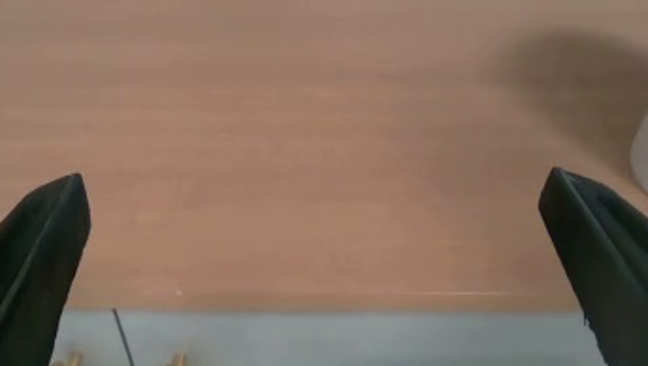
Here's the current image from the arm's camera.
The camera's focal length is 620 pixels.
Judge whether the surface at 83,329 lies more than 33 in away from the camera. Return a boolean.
false
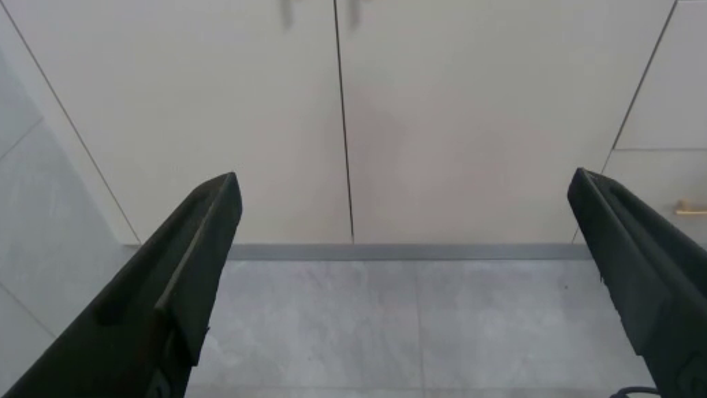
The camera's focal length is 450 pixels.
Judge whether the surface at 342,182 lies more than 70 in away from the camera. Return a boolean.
false
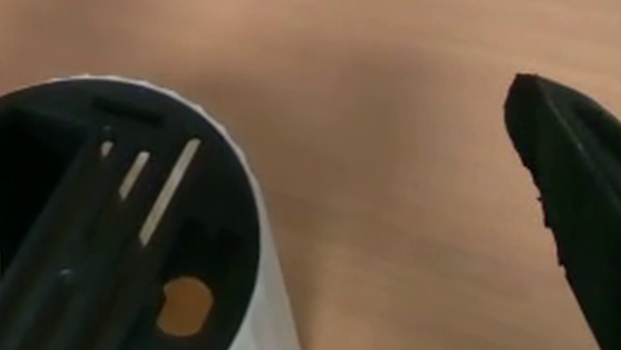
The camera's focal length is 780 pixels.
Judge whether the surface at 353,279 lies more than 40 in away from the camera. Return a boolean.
false
